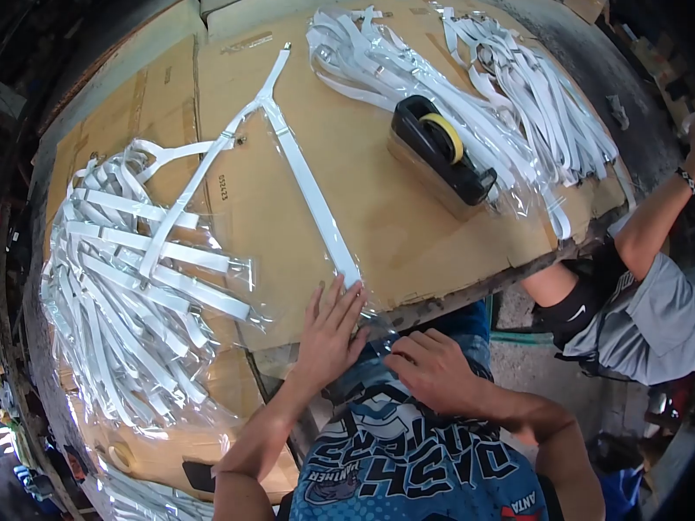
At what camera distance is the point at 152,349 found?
0.377 meters

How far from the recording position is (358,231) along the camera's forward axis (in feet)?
1.410

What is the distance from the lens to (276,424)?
0.318 metres

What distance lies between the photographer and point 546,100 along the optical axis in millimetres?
394

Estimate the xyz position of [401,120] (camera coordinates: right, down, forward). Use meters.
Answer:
(0.085, -0.211, 0.361)

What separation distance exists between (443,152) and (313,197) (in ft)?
0.727

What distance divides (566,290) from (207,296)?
2.456 feet

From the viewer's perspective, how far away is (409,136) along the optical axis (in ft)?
1.220

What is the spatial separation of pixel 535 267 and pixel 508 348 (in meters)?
0.897

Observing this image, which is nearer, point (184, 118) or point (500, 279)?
point (500, 279)

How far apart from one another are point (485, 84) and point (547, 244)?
1.173ft

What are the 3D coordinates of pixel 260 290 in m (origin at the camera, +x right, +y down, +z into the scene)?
(-0.138, 0.048, 0.409)

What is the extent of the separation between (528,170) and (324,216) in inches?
15.79

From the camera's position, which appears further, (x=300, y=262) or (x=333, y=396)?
(x=333, y=396)

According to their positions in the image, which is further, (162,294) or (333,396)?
(333,396)

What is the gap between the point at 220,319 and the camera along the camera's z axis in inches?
15.80

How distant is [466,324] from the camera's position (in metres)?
0.493

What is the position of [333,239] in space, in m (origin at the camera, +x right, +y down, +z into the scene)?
(-0.021, -0.033, 0.415)

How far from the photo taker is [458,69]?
47.3cm

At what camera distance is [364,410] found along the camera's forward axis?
346 mm

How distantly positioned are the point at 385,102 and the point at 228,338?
1.672 feet
